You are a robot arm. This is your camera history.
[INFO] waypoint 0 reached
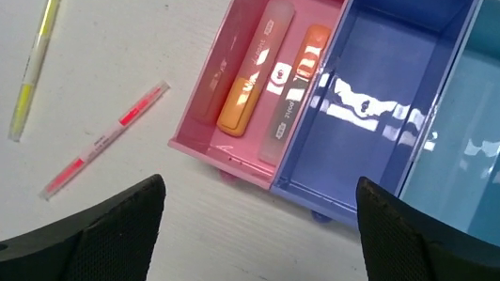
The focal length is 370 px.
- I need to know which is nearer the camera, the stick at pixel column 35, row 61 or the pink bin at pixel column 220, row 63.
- the pink bin
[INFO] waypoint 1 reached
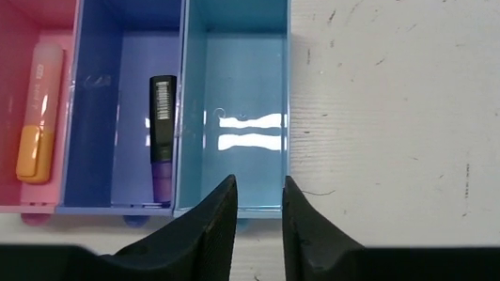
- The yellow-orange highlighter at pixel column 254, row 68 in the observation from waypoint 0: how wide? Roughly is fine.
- 22 millimeters
